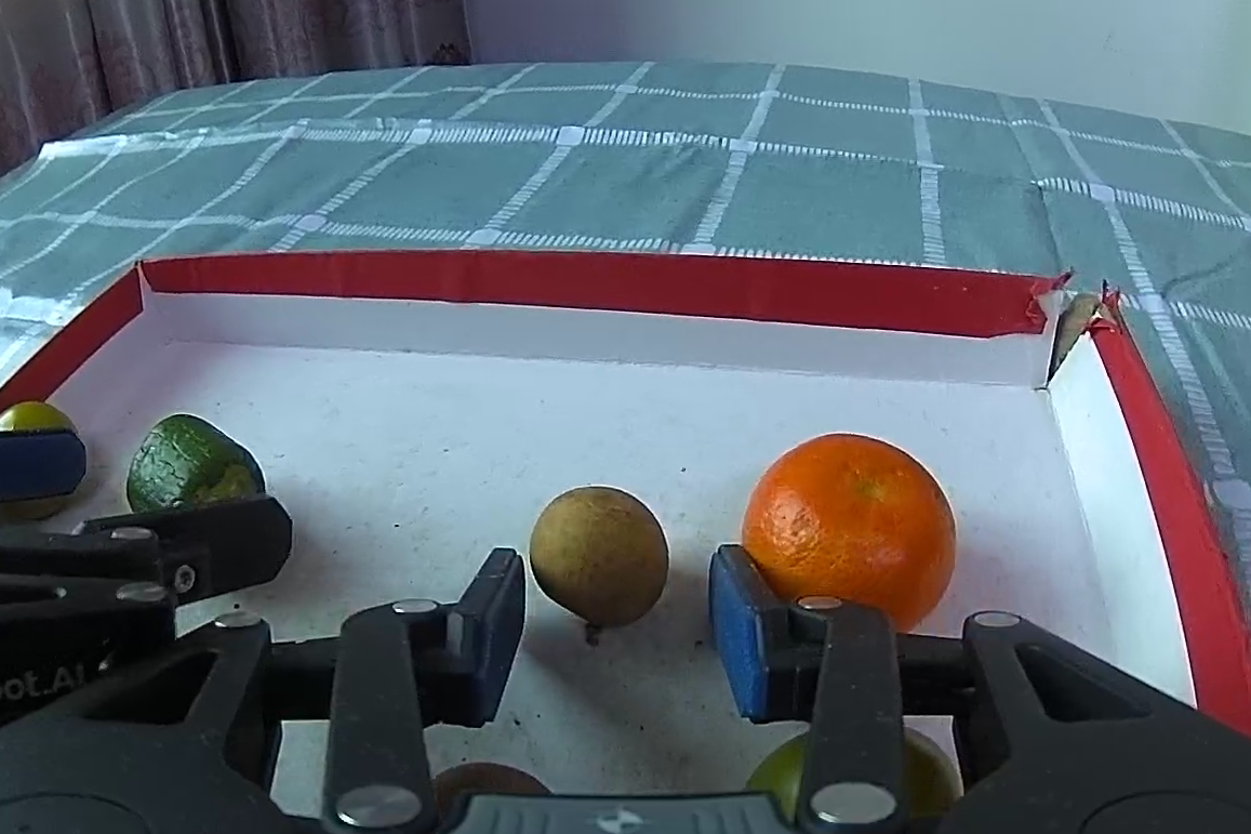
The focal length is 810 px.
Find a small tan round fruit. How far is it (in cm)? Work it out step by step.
Pixel: (599, 550)
Edges: (542, 513), (660, 593)
Apparent size = sqrt((660 - 542)^2 + (593 - 513)^2) = 143 px
True size ≈ 2.9 cm
Distance from the camera = focal length * true size / apparent size = 810 * 2.9 / 143 = 16.4 cm
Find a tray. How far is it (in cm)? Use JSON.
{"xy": [412, 398], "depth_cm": 23.3}
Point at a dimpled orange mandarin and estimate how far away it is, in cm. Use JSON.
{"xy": [851, 520], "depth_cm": 14.7}
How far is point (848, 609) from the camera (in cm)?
9.5
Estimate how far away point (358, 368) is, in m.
0.247
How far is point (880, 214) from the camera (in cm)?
32.2
